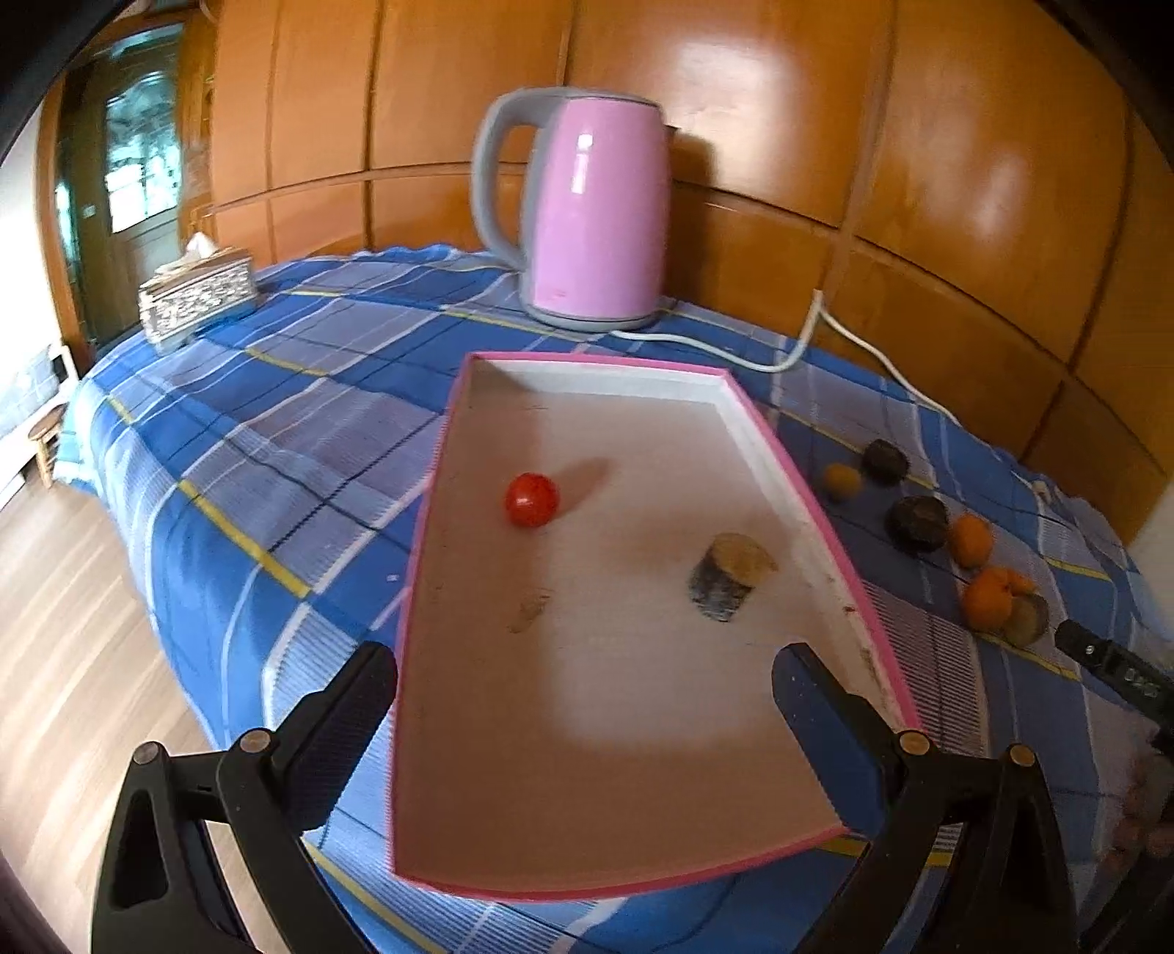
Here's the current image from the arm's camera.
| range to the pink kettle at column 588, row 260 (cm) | 36.6 |
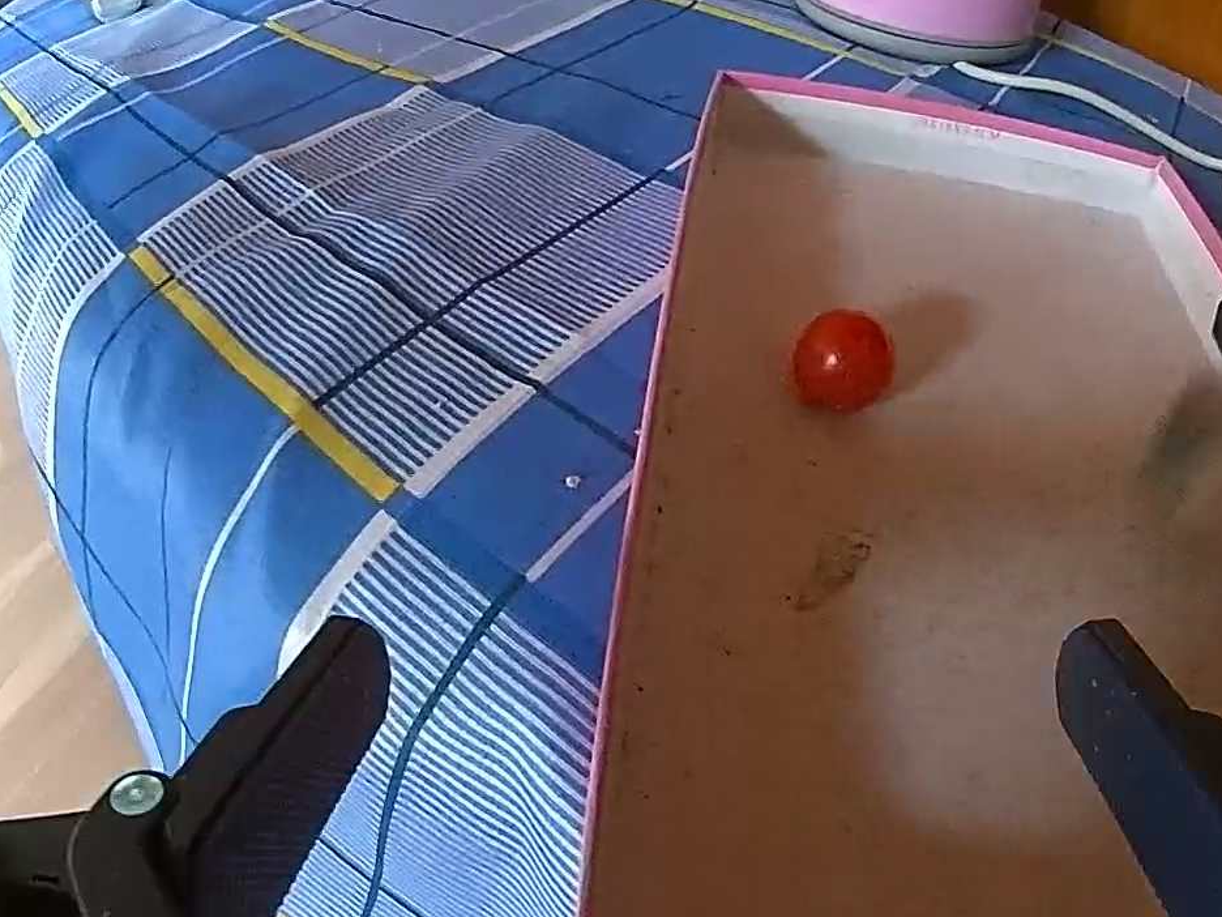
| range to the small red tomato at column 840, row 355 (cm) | 19.7 |
